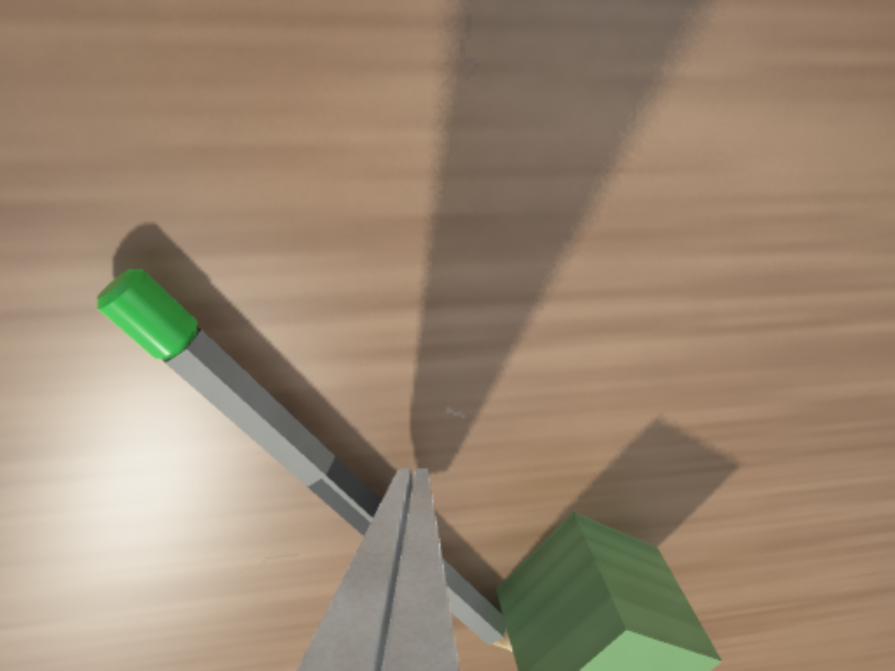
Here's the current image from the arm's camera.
hmm, the block seen at x=600, y=607... left of my hand or right?
right
Can you see if the pencil seen at x=264, y=420 is left of the fingertips? Write 1 for yes and 0 for no.
1
For alignment with the spot at x=831, y=261, how should the TCP move across and up or down in its own frame? Measure in mm.
73 millimeters right and 43 millimeters up
The spot at x=806, y=278 sits on which side of the fingers, left or right?
right
Would the jaws have to travel up or down in the wrist-cam image to be aimed directly at the block seen at x=600, y=607?
down
For a student exercise: find the displacement, in the gripper frame, from the fingertips to the spot at x=728, y=629. Measure in mm.
81 millimeters right, 65 millimeters down and 36 millimeters forward
how far is the spot at x=831, y=261 in front of gripper along the direction its pointing
Measure in mm.
around 13 millimeters
